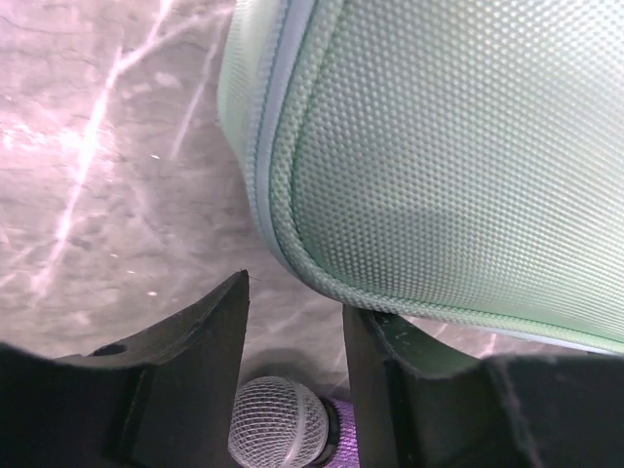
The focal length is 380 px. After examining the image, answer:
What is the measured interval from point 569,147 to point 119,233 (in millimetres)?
165

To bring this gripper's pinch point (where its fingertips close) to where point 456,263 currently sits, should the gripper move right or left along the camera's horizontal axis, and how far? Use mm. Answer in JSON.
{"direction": "right", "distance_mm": 44}

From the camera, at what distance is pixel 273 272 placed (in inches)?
7.81

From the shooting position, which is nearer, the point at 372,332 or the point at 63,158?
the point at 372,332

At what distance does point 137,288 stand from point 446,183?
0.15m

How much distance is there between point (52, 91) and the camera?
0.14m

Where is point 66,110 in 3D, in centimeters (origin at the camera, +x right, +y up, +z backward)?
(-9.0, 4.6, -13.9)

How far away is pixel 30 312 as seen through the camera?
172 mm

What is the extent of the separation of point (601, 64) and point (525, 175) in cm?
2.7

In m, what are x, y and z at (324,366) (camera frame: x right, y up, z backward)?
(0.009, -0.083, -0.243)

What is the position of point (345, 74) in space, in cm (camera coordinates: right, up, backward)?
(0.7, 3.4, -8.0)

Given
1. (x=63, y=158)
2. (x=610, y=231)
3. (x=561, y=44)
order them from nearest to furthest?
1. (x=561, y=44)
2. (x=610, y=231)
3. (x=63, y=158)

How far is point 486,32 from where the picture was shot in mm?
77

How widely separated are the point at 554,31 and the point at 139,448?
0.11 meters

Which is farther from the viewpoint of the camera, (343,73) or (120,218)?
(120,218)

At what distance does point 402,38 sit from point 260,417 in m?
0.18

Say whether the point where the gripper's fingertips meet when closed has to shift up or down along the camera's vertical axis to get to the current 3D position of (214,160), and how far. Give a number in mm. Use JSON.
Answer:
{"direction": "up", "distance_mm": 50}

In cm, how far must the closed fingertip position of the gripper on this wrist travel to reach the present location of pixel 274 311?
6.8

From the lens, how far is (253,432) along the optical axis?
0.20 meters

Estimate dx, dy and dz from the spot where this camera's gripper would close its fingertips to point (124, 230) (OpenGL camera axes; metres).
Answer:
(-0.076, 0.020, -0.017)

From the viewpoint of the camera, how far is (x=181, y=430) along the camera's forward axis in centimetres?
7.6

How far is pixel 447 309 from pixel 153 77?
13.1cm

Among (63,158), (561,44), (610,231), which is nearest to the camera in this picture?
(561,44)

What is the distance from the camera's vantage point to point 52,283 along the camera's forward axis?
0.17m

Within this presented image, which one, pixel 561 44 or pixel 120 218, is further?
pixel 120 218

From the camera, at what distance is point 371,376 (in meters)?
0.08

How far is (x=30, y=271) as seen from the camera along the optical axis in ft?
0.54
